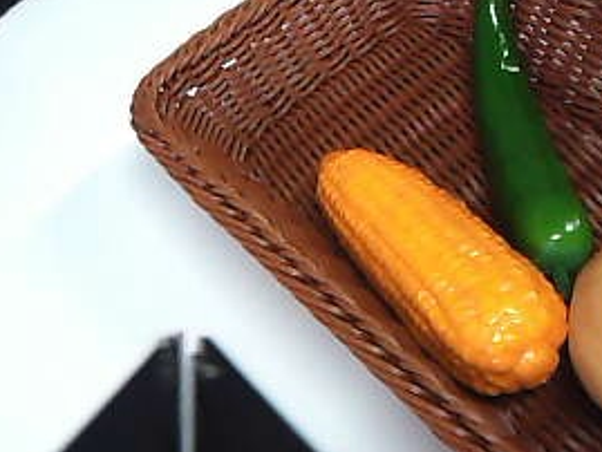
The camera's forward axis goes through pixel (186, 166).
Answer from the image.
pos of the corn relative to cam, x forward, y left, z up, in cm (36.9, -10.6, -5.0)
